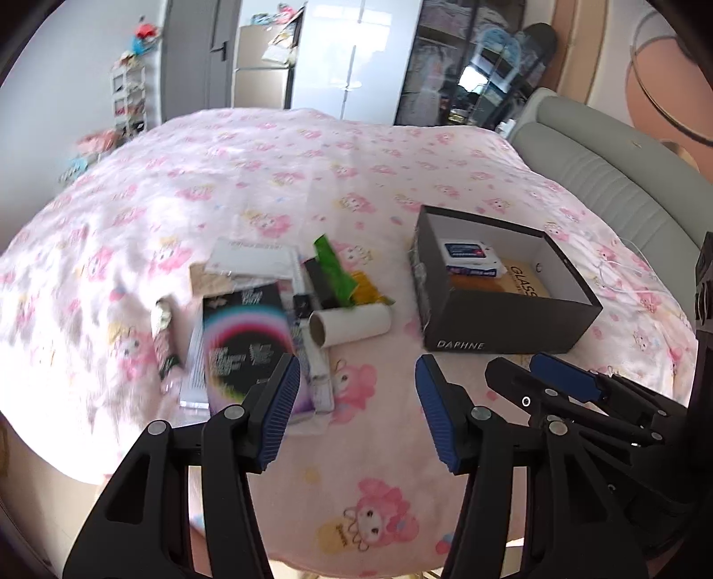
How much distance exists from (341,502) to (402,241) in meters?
0.462

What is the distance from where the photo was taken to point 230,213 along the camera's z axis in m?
0.481

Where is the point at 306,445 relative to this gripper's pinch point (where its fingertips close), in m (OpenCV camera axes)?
(-0.048, 0.122, 0.109)

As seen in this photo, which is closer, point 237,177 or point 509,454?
point 509,454

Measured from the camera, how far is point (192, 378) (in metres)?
0.252

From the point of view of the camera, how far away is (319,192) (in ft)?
1.999

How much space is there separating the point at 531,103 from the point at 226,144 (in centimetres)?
153.5

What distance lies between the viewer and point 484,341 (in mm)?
357

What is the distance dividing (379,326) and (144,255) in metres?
0.404

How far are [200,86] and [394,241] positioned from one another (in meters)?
2.775

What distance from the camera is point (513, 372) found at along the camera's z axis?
0.402 ft

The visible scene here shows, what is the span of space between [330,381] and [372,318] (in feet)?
0.313

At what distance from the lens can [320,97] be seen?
5.416ft

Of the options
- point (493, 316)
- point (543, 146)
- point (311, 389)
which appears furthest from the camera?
point (543, 146)

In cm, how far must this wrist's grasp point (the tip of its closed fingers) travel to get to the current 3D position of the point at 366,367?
20.0

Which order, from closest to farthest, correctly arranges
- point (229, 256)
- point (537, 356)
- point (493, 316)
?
point (537, 356), point (493, 316), point (229, 256)

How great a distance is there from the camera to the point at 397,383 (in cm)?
31.1

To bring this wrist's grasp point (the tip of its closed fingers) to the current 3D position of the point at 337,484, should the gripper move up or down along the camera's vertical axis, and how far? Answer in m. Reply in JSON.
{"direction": "down", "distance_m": 0.152}

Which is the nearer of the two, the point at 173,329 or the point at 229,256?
the point at 173,329

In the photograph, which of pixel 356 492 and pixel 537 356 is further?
pixel 356 492

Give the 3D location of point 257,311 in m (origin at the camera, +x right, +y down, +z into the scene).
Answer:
(-0.117, 0.027, 0.317)

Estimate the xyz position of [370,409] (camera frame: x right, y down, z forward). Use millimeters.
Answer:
(17, 132, 281)

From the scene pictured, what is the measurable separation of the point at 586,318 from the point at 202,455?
1.622ft

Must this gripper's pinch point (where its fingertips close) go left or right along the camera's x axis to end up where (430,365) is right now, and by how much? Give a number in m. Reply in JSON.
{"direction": "right", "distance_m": 0.031}

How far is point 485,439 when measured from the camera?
62 mm

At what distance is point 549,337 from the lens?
35.1 centimetres

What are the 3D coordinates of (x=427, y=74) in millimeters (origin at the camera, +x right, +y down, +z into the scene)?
(533, -1585, 1497)
